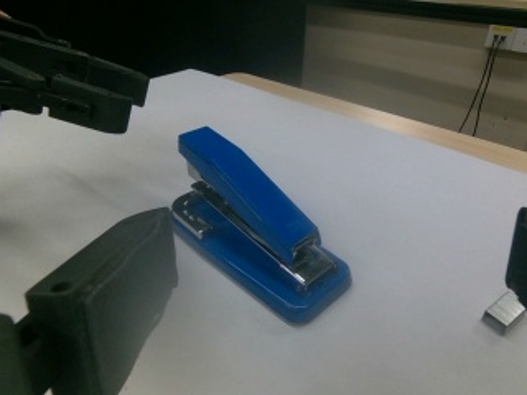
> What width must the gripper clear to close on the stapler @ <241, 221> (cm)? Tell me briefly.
roughly 6.2cm
